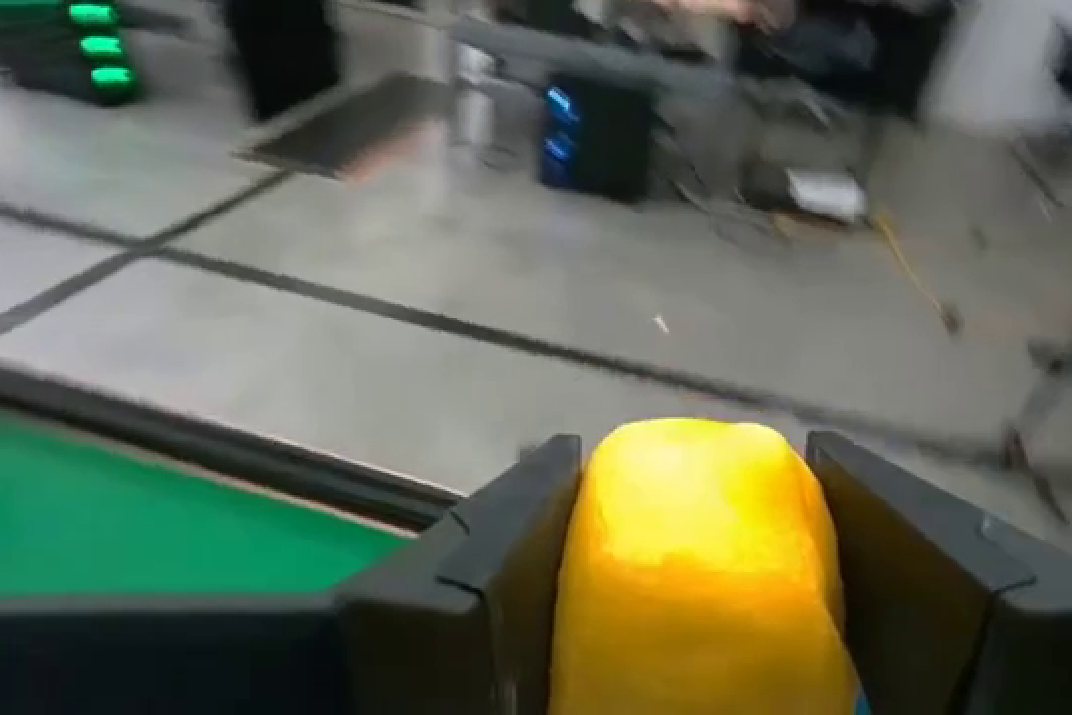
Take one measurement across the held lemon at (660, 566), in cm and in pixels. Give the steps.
Actual size ≈ 3.6 cm
Edges: (562, 566), (838, 566)
Size in pixels = 838 − 562 = 276 px
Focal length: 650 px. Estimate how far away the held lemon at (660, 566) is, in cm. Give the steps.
Depth = focal length × actual size ÷ size in pixels = 650 × 3.6 ÷ 276 = 8.5 cm
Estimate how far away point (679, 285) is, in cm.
221.1
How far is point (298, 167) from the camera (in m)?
2.602
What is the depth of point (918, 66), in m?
3.390
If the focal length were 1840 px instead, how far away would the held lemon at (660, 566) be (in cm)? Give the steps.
Depth = focal length × actual size ÷ size in pixels = 1840 × 3.6 ÷ 276 = 24.0 cm
